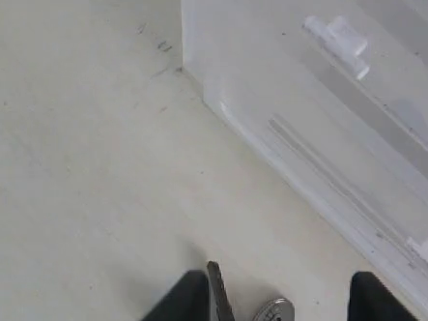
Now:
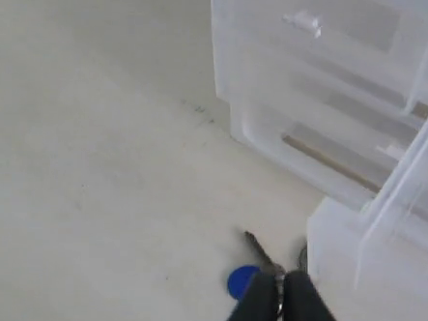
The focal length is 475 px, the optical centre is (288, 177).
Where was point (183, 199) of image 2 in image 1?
[123, 201]
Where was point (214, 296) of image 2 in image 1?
out of view
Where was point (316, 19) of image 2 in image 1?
[363, 43]
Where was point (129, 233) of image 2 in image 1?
[42, 250]
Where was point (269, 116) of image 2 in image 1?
[257, 105]
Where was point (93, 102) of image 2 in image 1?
[6, 10]
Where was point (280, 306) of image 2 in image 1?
on the gripper
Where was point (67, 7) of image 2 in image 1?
out of view
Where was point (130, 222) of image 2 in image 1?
[45, 233]
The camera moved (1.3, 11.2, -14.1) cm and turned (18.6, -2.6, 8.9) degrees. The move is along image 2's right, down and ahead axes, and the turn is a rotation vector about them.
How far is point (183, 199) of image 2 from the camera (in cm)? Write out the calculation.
Same point in image 1: (123, 201)
Lens distortion: small
Without the rotation = (123, 201) rotated by (-18.6, 2.6, -8.9) degrees = (153, 388)
Parallax in y = 388 - 199 = 189 px
Pixels from centre = 388 - 177 = 211 px
Depth = (focal length * move down - pixels from centre * move ahead) / parallax = (475 * 11.2 - 211 * (-14.1)) / 189 = (5320 - (-2975.1)) / 189 = 8295.1 / 189 = 43.9 cm
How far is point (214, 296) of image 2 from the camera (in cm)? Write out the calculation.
Same point in image 1: out of view, so can't triangulate
Depth ~ 37.4 cm
